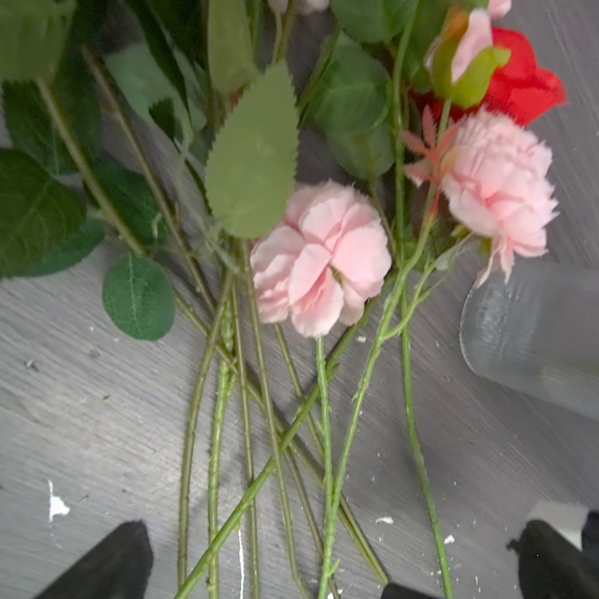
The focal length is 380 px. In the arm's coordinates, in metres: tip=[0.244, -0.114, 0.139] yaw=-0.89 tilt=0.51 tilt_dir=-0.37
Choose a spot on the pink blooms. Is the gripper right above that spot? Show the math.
Pink blooms: at (322, 259)
Going straight down, the gripper lands at: (221, 380)
Error right in the image ≈ 0.038 m
Error up in the image ≈ 0.059 m
Image right, in the arm's axes = (cos(yaw), sin(yaw)) = (cos(-0.89), sin(-0.89)) = (0.629, -0.777)
Image up, in the arm's axes = (-sin(yaw), cos(yaw)) = (0.777, 0.629)
Move = error right * image right + error up * image up = 0.038 * (0.629, -0.777) + 0.059 * (0.777, 0.629) = (0.070, 0.008) m
Goal = tip + move = (0.244, -0.114) + (0.070, 0.008) = (0.314, -0.106) m
Length of the move = sqrt(0.070^2 + 0.008^2) = 0.070 m
Lined up (within 0.02 m)? 0.070 >= 0.02, so no
